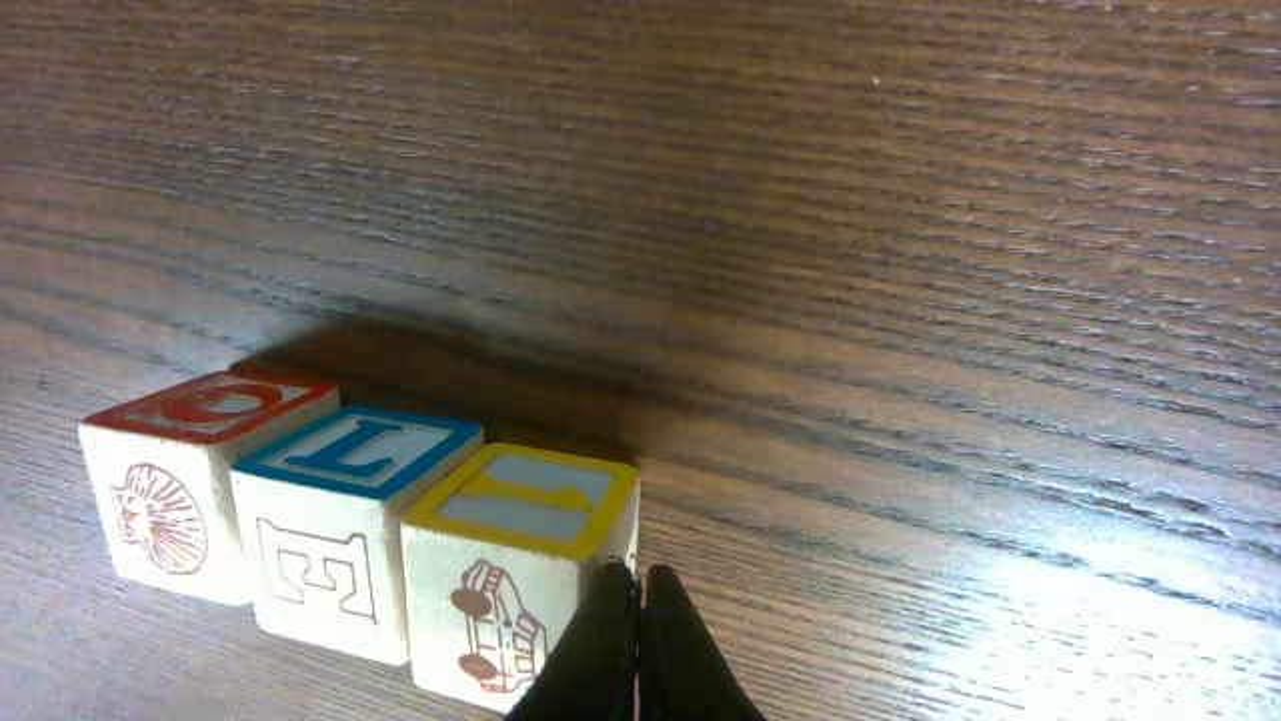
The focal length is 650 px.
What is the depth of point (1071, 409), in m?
0.09
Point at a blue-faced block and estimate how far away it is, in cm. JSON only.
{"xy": [327, 487], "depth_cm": 9.8}
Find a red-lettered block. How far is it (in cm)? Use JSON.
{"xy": [167, 441], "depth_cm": 10.3}
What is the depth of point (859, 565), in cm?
10.9
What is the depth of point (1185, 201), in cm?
8.3
